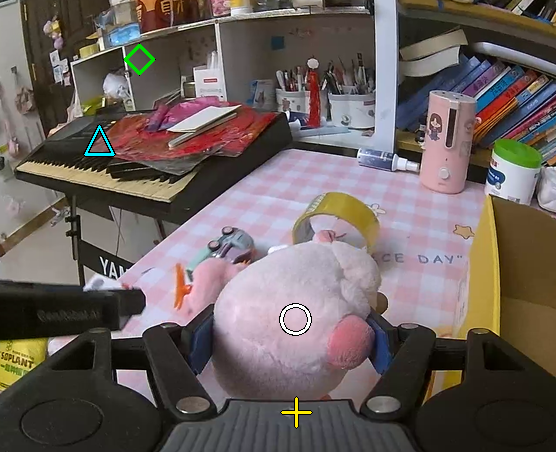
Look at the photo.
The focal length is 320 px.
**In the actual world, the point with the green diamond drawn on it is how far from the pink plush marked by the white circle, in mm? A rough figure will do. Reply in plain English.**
The point with the green diamond drawn on it and the pink plush marked by the white circle sit about 1092 mm from each other.

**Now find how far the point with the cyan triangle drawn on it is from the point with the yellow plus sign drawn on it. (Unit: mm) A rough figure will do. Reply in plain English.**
In the real scene, the point with the yellow plus sign drawn on it and the point with the cyan triangle drawn on it are separated by 902 mm, point to point.

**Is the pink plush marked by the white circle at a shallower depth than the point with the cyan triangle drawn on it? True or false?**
true

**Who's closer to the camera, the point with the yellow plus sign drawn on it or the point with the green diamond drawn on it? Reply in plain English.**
Measured from the camera, the closer of the point with the yellow plus sign drawn on it and the point with the green diamond drawn on it is the point with the yellow plus sign drawn on it.

